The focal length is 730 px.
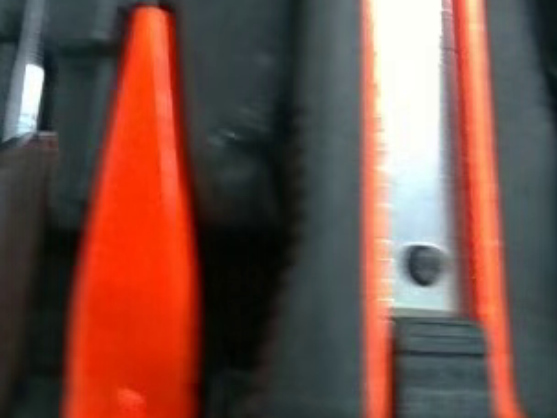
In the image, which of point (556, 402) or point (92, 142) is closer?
point (556, 402)

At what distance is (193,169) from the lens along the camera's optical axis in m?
0.11

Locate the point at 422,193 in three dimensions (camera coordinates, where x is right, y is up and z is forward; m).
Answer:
(0.019, 0.002, 0.096)

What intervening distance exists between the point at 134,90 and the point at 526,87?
0.185 ft

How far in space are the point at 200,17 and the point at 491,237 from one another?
54 millimetres

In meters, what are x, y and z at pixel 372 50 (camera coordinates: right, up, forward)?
(0.013, 0.021, 0.097)

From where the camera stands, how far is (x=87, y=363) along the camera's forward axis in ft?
0.33

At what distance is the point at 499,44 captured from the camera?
100 mm

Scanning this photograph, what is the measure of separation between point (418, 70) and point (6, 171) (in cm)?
5.7

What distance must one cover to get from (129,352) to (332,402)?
0.03 m

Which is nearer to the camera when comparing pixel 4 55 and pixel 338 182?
pixel 338 182

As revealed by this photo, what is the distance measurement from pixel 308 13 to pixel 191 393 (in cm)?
5.5

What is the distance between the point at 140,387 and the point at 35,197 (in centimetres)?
3.0

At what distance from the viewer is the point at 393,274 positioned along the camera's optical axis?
93 millimetres

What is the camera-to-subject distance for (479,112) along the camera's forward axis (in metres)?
0.10

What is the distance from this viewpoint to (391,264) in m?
0.09

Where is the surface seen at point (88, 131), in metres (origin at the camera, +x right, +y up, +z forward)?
(-0.029, 0.012, 0.109)

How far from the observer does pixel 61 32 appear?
0.11 metres

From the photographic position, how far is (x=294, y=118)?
0.10 meters

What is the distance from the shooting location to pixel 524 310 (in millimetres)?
90
